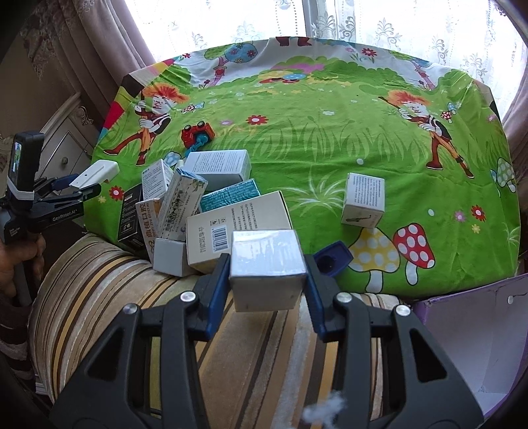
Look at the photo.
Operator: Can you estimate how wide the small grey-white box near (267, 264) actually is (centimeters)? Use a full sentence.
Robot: Measured across, the small grey-white box near (267, 264) comes to 3.9 centimeters.
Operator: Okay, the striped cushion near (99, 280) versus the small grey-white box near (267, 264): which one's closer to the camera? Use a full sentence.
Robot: The nearer to the camera, of the striped cushion near (99, 280) and the small grey-white box near (267, 264), is the small grey-white box.
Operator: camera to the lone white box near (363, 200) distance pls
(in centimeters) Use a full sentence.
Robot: Along the camera's viewing axis, the lone white box near (363, 200) is 18.0 centimeters out.
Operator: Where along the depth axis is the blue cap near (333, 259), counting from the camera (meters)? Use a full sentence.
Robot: From the lens, the blue cap near (333, 259) is about 0.173 meters away.
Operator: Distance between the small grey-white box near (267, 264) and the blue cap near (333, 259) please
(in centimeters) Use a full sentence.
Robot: The 3D distance between the small grey-white box near (267, 264) and the blue cap near (333, 259) comes to 9.5 centimeters.
